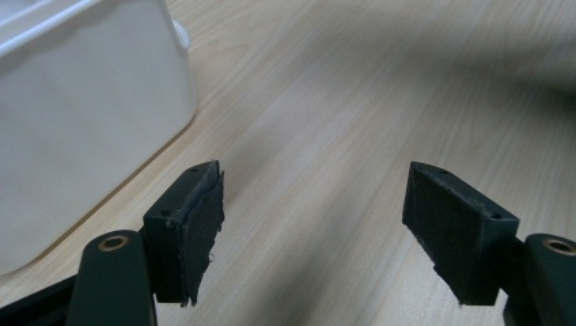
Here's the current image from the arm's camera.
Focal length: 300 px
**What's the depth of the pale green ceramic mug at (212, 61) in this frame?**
Not in view.

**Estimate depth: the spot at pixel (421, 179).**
Approx. 88mm.

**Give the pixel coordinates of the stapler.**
Not found.

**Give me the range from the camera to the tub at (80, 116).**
Approx. 107mm.

